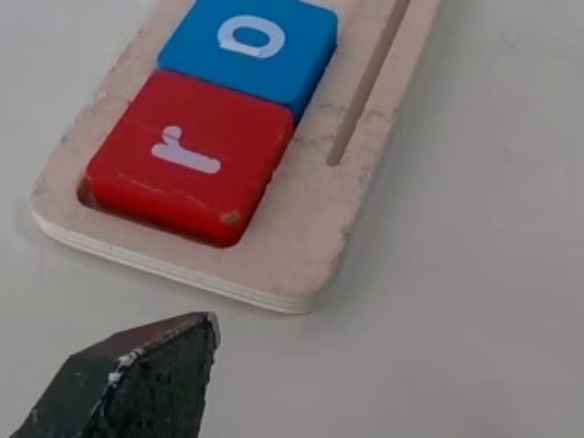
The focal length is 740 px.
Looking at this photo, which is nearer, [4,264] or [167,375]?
[167,375]

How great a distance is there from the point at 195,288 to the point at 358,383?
0.04 metres

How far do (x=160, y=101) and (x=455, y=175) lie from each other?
0.06 meters

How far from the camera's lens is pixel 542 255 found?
0.468ft

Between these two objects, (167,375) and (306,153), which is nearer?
(167,375)

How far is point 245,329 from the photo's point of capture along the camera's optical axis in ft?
0.43

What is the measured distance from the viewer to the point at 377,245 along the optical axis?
5.62 inches

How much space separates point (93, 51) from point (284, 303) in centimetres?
7.5

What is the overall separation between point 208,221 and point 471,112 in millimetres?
65

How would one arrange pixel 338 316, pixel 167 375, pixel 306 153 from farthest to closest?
pixel 306 153 → pixel 338 316 → pixel 167 375

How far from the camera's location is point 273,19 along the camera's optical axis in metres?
0.17

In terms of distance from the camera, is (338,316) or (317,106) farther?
(317,106)

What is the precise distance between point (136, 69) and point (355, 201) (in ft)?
0.18

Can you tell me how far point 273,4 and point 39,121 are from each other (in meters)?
0.06

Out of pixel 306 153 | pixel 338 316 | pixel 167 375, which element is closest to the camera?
pixel 167 375

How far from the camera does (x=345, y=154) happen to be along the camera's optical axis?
0.505 feet

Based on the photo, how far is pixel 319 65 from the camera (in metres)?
0.17

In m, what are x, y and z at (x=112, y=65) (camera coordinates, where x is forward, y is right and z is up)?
(0.168, -0.038, 0.033)

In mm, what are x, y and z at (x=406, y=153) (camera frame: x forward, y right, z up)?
(156, 25, 14)

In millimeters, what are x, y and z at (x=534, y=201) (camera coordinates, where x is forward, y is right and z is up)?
(150, 51, 4)

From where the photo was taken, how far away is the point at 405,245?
0.469ft

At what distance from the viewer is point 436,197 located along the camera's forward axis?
15.0cm

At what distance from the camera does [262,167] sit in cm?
14.6
